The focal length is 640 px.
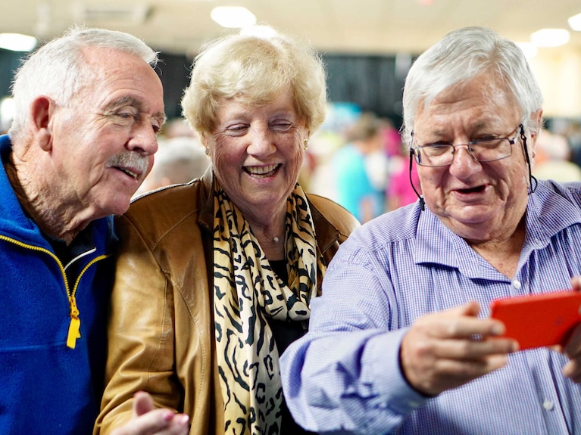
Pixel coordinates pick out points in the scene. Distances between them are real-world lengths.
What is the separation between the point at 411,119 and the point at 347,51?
10833 mm

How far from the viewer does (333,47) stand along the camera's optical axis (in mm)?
11598

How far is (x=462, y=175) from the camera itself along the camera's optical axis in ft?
4.79

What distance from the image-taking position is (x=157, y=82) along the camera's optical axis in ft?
5.76

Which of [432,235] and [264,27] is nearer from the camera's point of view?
[432,235]

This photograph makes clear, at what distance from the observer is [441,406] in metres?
1.38

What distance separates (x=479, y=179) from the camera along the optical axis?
1.48 m

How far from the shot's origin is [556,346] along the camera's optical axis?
114cm

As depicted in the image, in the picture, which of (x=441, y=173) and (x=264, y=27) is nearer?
(x=441, y=173)

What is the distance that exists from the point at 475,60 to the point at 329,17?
8090 mm

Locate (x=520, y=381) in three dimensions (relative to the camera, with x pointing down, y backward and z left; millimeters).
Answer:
(358, -1396, -500)

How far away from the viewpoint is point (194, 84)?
6.51 feet

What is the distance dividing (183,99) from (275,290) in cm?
71

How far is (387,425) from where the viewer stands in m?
1.17

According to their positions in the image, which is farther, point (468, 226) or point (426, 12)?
point (426, 12)

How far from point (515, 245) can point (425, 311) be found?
32cm

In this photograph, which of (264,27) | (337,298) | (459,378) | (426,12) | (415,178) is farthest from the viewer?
(426,12)

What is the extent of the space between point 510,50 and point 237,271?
0.91 meters

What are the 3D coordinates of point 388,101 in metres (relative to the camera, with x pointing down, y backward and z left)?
(-2.20, -12.24, -1.87)

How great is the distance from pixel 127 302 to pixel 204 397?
1.03ft

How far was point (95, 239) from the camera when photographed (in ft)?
5.59

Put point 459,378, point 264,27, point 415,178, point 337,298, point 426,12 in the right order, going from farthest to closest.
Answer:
point 426,12 → point 415,178 → point 264,27 → point 337,298 → point 459,378

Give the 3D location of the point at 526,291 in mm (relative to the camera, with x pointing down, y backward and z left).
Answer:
(172, -1483, -545)
